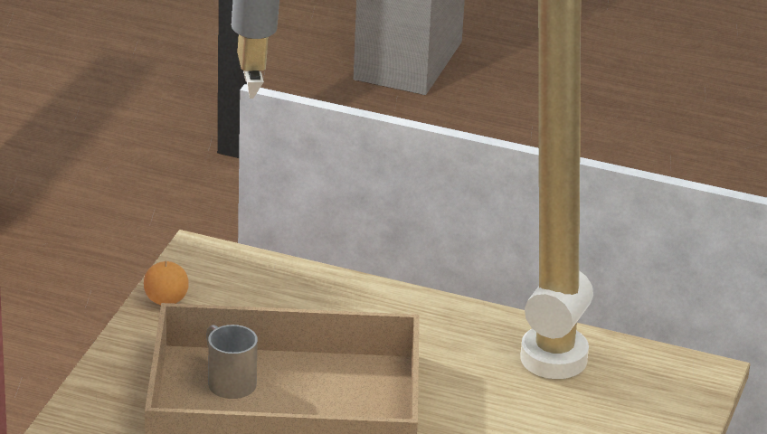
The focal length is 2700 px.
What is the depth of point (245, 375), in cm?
388.6
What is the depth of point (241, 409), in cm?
388.1
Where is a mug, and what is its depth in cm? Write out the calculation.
Location: (231, 361)
Opposite edges: (231, 325), (231, 398)
Span in pixels = 398 − 325 = 73 px
True span ≈ 10.7 cm
Distance from the camera = focal length × true span ÷ span in pixels = 2700 × 10.7 ÷ 73 = 395.8 cm
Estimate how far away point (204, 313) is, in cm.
396.8
